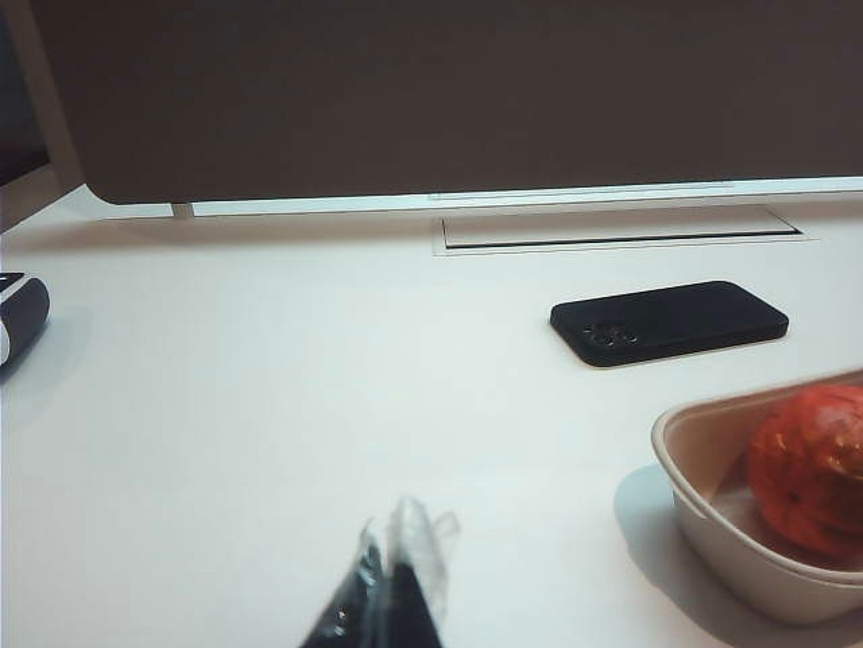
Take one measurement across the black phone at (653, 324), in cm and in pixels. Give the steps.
True span ≈ 16.9 cm
Edge pixels: (564, 338), (773, 307)
Span in pixels = √((773 - 564)² + (338 - 307)²) = 211 px
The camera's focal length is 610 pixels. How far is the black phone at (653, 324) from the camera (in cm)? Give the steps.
Distance from the camera = focal length · true span / span in pixels = 610 · 16.9 / 211 = 48.9 cm
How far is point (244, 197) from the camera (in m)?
0.720
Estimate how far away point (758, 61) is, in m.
0.657
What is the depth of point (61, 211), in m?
0.782
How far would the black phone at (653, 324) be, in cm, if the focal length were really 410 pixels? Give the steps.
Distance from the camera = focal length · true span / span in pixels = 410 · 16.9 / 211 = 32.8 cm
